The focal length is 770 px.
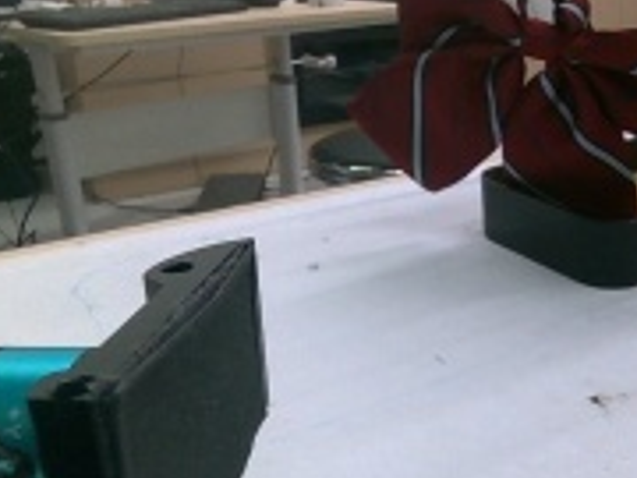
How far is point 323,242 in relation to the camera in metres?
0.381

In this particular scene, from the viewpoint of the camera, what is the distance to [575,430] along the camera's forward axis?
0.713ft

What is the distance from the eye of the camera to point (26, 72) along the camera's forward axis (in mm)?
2584

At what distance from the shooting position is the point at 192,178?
2.704 metres

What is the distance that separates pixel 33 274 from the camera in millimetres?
370

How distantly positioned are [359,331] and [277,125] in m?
1.801

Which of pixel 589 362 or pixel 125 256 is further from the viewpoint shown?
pixel 125 256

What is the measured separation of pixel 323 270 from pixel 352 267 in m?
0.013

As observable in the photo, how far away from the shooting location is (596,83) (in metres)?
0.301

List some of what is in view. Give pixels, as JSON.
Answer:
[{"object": "striped dark red bow tie", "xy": [521, 93]}]

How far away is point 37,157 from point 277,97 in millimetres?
1003

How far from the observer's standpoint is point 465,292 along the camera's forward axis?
31.5 centimetres

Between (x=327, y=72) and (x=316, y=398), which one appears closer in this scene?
(x=316, y=398)

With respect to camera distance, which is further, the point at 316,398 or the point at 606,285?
the point at 606,285

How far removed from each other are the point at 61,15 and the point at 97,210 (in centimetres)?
116.3

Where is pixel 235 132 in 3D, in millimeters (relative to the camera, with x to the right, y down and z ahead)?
(-200, -271, 2058)

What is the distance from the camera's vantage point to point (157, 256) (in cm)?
37.9

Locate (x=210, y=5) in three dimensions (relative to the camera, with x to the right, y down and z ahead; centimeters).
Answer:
(-20.6, -46.8, 162.2)
